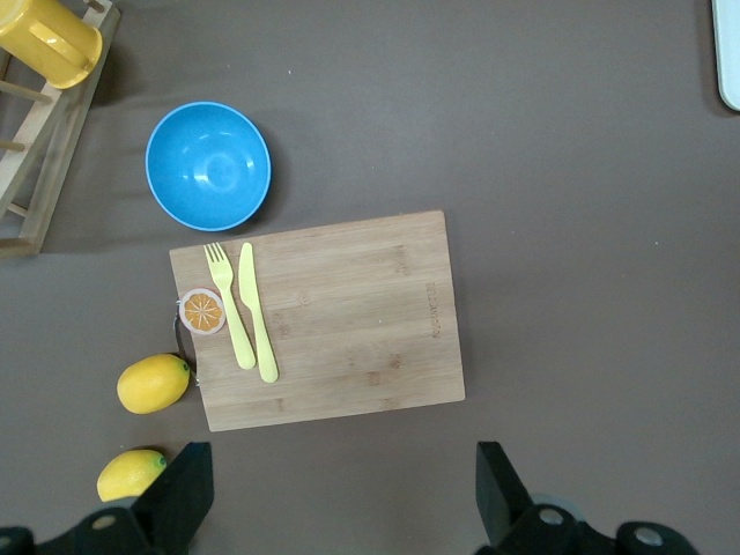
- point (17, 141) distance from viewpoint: 466 mm
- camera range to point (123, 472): 538 mm
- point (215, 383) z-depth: 563 mm
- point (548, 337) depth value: 561 mm
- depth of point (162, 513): 116 mm
